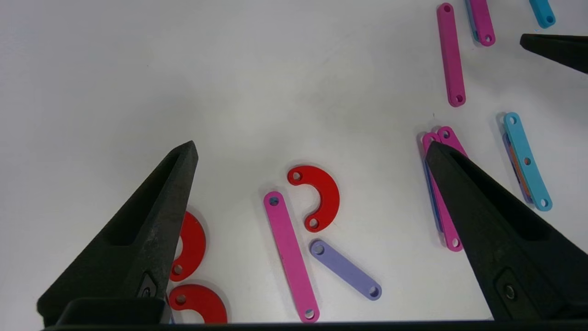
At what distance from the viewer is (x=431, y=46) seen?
35.3 cm

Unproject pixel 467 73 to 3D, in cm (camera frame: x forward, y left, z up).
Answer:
(35.5, -21.3, 10.8)

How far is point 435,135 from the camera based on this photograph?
0.326 meters

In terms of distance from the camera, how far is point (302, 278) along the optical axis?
0.286 meters

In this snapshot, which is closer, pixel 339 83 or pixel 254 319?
pixel 254 319

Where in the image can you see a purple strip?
(344,269)

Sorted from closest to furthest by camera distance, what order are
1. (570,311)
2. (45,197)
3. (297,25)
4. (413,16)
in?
1. (570,311)
2. (45,197)
3. (297,25)
4. (413,16)

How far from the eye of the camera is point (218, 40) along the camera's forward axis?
315 millimetres

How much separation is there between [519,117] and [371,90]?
0.630 ft

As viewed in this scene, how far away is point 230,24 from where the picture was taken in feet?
1.049

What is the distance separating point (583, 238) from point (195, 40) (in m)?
0.500

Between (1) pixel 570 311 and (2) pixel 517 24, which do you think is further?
(2) pixel 517 24

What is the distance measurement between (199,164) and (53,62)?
6.84 inches

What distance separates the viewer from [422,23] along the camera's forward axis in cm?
35.5

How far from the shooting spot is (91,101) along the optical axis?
288 mm

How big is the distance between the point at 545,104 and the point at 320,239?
1.083 ft

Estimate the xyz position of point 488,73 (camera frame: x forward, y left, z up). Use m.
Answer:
(0.359, -0.241, 0.109)

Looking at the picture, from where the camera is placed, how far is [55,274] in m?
0.263

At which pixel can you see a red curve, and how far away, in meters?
(321, 195), 0.303 meters
